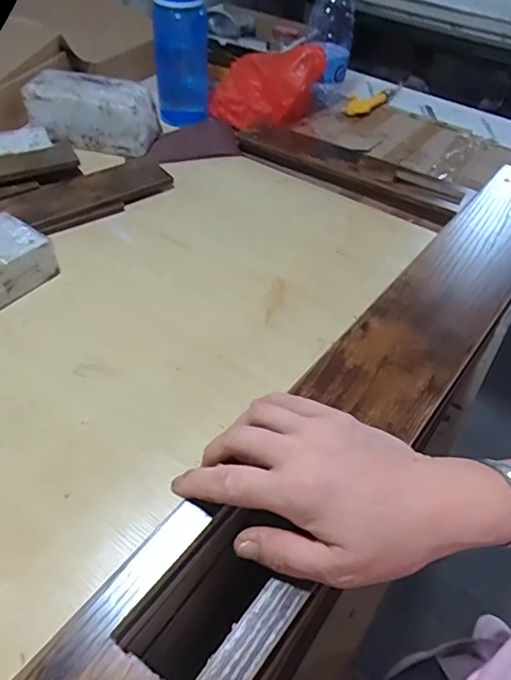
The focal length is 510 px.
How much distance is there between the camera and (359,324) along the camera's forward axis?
0.395 m

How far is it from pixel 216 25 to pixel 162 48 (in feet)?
1.193

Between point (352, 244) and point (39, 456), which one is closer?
point (39, 456)

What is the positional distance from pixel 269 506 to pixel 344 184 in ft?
2.470

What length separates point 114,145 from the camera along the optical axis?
92.6cm

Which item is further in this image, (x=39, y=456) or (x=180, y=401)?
(x=180, y=401)

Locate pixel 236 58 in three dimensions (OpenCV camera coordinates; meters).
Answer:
(-0.043, -0.643, 1.155)

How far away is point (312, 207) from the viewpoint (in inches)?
33.60

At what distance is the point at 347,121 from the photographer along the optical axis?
1093mm

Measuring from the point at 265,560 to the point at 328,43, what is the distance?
1.178 m

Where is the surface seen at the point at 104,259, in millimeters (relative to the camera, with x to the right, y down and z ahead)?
(-224, -119, 749)

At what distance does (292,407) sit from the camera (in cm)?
31.7

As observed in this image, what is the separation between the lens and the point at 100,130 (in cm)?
91.7

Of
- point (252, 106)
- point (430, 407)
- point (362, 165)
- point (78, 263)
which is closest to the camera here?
point (430, 407)

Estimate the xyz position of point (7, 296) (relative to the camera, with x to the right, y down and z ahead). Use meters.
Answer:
(-0.324, -0.057, 0.663)

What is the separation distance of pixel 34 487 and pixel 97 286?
304 millimetres

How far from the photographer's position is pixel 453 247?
47.4cm

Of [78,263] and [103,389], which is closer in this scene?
[103,389]

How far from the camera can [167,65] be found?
102.0 centimetres

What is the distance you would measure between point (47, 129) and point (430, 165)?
2.382 feet

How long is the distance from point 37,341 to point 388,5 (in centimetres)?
173.0

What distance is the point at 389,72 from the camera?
2.231 m

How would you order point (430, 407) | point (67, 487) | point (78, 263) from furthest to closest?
point (78, 263)
point (67, 487)
point (430, 407)
